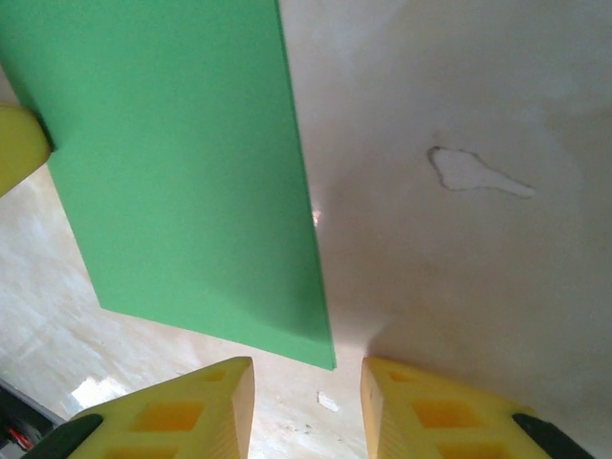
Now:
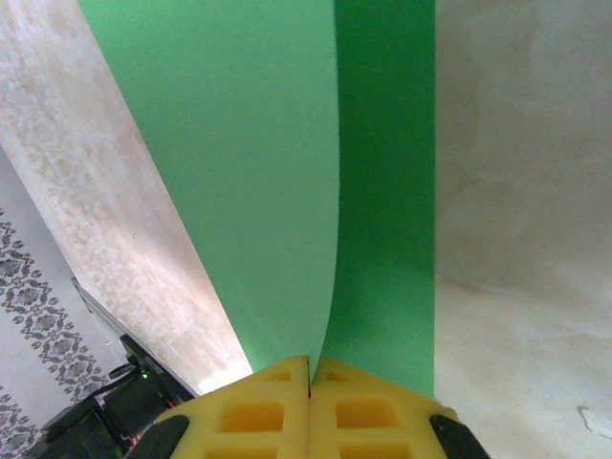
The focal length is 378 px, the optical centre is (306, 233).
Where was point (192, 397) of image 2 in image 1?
[39, 414]
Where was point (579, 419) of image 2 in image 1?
[433, 174]
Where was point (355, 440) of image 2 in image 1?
on the gripper
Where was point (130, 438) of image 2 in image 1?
out of view
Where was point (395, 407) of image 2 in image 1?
on the gripper
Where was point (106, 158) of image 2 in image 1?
out of view
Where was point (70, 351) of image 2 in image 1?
out of view
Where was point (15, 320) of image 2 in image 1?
out of view
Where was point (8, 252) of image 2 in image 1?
out of view
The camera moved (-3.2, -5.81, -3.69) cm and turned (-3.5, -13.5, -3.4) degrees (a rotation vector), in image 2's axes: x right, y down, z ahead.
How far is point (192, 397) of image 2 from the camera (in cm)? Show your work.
Match in image 1: (39, 414)
Lens distortion: small
With the camera's turn undone = (39, 414) rotated by (3.5, 13.5, 3.4) degrees = (152, 355)
Parallax in y = 355 - 397 = -42 px
Pixels from centre = 355 - 233 = 122 px
Depth = (focal length × move down - pixels from centre × move ahead) / parallax = (378 × (-5.81) - 122 × (-3.69)) / (-42) = (-2196.18 - (-450.18)) / (-42) = -1746 / (-42) = 41.6 cm
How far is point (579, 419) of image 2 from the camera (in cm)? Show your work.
Match in image 1: (433, 174)
Lens distortion: small
With the camera's turn undone = (433, 174) rotated by (3.5, 13.5, 3.4) degrees = (550, 153)
Parallax in y = 153 - 419 = -266 px
Pixels from centre = 153 - 233 = -80 px
Depth = (focal length × move down - pixels from centre × move ahead) / parallax = (378 × (-5.81) - (-80) × (-3.69)) / (-266) = (-2196.18 - 295.2) / (-266) = -2491.38 / (-266) = 9.4 cm
